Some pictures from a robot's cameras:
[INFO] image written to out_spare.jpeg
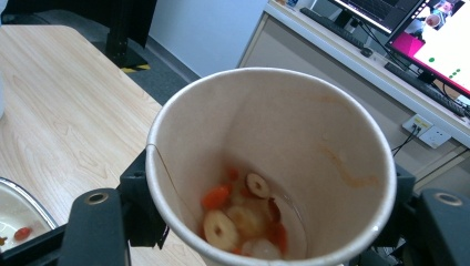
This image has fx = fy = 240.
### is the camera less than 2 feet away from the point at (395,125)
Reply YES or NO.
NO

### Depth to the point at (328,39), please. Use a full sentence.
The depth of the point at (328,39) is 4.0 feet.

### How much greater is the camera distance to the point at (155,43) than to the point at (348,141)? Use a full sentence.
How much farther the point at (155,43) is than the point at (348,141) from the camera: 5.6 feet.

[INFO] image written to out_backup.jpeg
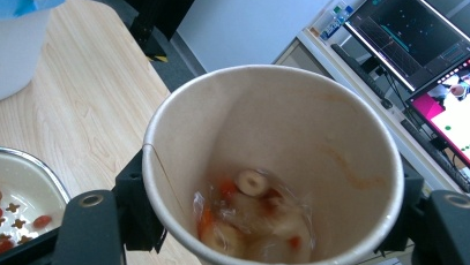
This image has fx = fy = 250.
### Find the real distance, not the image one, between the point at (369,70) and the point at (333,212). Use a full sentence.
A straight line from the point at (369,70) to the point at (333,212) would be 5.9 feet long.

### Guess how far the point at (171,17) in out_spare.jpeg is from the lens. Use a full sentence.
The z-distance from the camera to the point at (171,17) in out_spare.jpeg is 5.4 feet.

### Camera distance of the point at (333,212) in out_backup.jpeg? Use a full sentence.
Judging by eye, the point at (333,212) in out_backup.jpeg is 0.3 feet from the camera.

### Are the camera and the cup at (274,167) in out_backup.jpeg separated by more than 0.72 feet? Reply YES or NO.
NO

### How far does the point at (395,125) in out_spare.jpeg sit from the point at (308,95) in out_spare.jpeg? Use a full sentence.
The vector from the point at (308,95) in out_spare.jpeg to the point at (395,125) in out_spare.jpeg has a length of 4.4 feet.

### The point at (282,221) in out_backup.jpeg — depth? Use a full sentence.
The depth of the point at (282,221) in out_backup.jpeg is 0.4 feet.

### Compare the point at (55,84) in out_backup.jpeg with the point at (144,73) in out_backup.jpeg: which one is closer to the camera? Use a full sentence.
Between the point at (144,73) in out_backup.jpeg and the point at (55,84) in out_backup.jpeg, the nearer to the camera turns out to be the point at (55,84) in out_backup.jpeg.

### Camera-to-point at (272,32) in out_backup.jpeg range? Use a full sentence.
In camera coordinates, the point at (272,32) in out_backup.jpeg has a depth of 4.7 feet.

